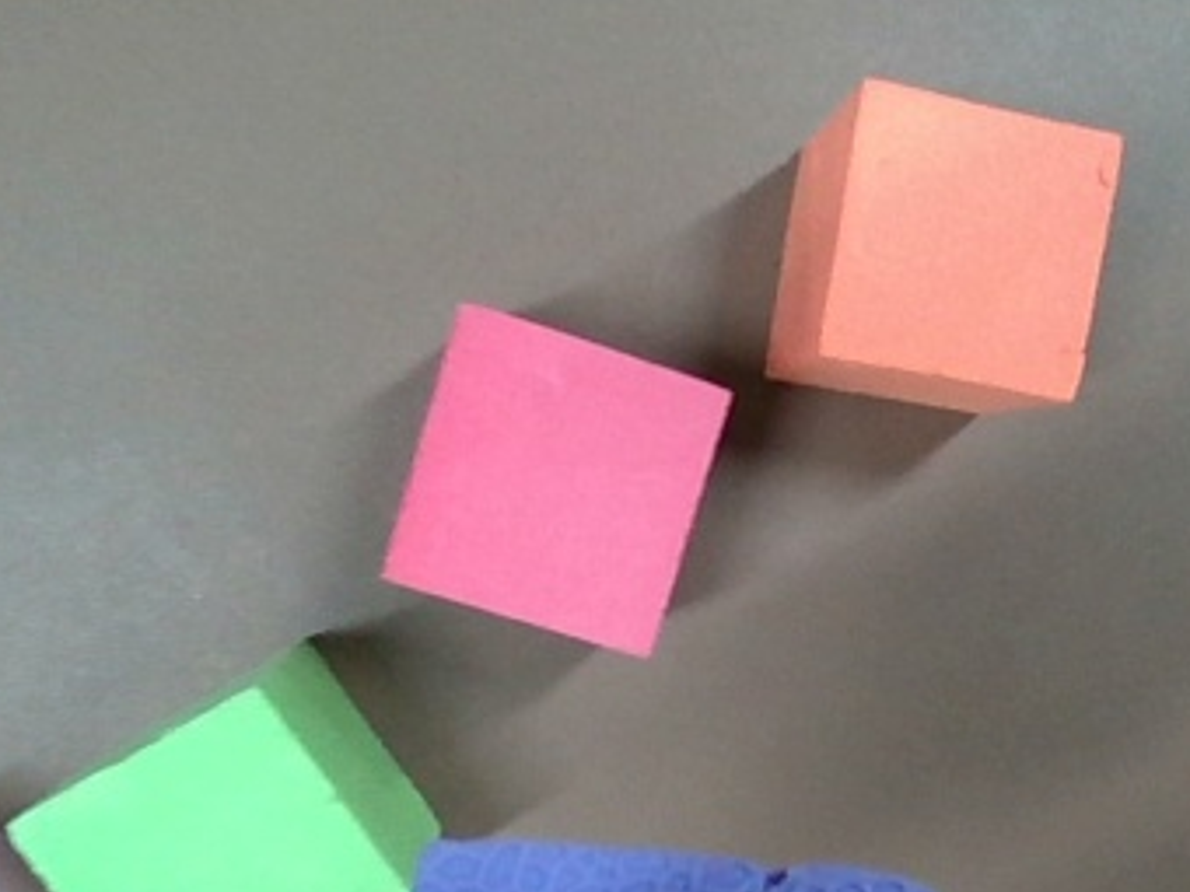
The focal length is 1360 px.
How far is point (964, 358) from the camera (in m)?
0.30
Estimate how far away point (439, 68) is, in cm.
33.0
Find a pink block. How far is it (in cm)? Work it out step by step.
Pixel: (551, 498)
Edges: (422, 440), (690, 521)
Size in the image = sqrt((690 - 422)^2 + (521 - 440)^2) = 280 px
Real size: about 5.8 cm
Distance = focal length * real size / size in the image = 1360 * 5.8 / 280 = 28.2 cm
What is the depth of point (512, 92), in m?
0.33
